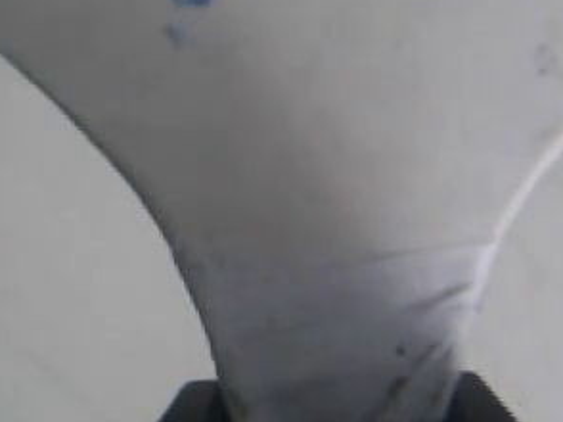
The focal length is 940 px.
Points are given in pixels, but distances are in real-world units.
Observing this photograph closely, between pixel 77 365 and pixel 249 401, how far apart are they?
202 mm

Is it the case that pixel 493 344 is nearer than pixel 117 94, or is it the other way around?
pixel 117 94

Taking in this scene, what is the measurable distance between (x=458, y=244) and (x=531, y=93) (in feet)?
0.050

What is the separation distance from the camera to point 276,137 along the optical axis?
0.275 feet

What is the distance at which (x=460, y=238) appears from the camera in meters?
0.086

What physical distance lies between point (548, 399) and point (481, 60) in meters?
0.224

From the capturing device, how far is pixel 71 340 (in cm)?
28.2

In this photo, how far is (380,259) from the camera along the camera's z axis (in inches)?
3.41

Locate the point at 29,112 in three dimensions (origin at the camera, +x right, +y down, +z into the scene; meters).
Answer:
(-0.070, -0.028, 0.268)

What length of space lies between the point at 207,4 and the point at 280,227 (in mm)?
21

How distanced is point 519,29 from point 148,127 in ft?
0.111

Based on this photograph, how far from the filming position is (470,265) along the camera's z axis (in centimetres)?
8.7

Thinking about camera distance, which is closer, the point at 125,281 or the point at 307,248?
the point at 307,248

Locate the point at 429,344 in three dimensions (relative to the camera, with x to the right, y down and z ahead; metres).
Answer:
(0.014, 0.013, 0.089)

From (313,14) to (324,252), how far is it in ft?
0.071

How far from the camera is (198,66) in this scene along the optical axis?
0.083 metres

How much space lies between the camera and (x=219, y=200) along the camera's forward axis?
86 mm

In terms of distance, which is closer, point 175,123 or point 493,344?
point 175,123

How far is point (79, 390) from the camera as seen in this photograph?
0.285m

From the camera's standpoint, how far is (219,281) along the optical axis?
0.088 metres

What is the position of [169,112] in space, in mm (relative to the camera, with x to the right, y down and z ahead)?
(-10, -9, 84)
